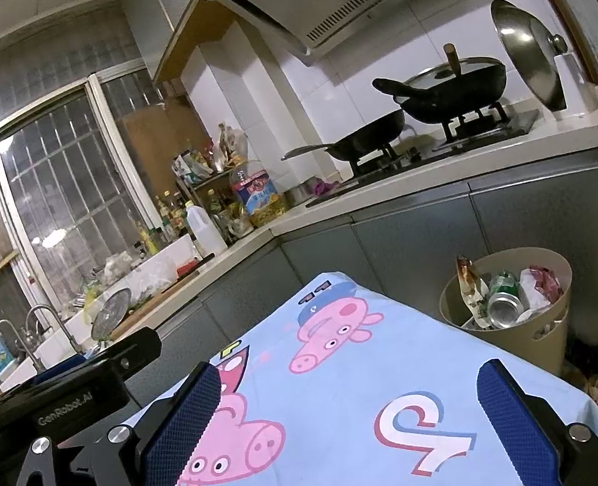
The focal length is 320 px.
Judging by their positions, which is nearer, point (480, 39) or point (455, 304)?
point (455, 304)

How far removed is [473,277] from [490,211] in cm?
23.1

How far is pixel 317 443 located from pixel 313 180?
1264mm

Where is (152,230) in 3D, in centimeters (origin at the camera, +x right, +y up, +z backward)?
(-73.7, 7.9, -151.3)

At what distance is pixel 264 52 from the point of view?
1.42 m

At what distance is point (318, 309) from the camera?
595 millimetres

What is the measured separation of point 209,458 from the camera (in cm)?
35.9

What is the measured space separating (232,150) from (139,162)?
1.732 ft

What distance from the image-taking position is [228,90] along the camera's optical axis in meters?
1.49

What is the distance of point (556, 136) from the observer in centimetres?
42.0

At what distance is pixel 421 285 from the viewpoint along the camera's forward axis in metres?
0.84

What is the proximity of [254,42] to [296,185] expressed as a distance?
78.6cm

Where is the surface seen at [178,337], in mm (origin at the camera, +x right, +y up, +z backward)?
(-391, -288, -950)

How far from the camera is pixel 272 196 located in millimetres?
1415

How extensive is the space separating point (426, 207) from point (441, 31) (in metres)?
0.71

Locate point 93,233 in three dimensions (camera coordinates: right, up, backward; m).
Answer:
(-1.124, 0.083, -1.510)

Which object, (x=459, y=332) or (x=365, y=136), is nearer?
(x=459, y=332)

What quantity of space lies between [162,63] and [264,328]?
4.947ft

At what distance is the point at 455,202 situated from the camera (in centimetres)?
65.5

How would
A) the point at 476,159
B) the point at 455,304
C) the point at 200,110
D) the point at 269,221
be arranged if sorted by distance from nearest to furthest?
the point at 455,304 → the point at 476,159 → the point at 269,221 → the point at 200,110

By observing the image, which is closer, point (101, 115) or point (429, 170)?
point (429, 170)

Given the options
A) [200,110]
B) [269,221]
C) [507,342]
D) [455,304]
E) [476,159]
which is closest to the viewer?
[507,342]

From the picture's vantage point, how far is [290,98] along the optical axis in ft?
4.81
